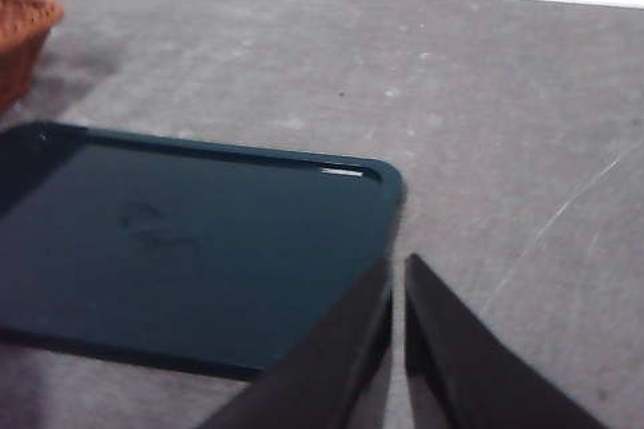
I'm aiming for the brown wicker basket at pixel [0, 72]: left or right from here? left
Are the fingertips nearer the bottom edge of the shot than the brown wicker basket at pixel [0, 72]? yes
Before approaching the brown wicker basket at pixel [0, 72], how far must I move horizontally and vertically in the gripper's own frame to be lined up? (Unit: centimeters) 26.6 to the left; 4.1 down
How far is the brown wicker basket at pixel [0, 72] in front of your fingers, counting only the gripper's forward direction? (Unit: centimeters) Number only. 29.0
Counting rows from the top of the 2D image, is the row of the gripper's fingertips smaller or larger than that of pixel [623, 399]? smaller
